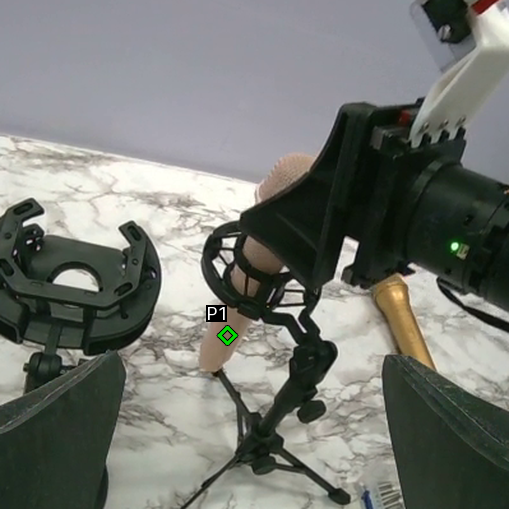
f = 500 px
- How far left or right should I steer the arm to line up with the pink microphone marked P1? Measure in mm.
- Left 35 mm.
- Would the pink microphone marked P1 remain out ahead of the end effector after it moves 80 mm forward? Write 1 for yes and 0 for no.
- 1
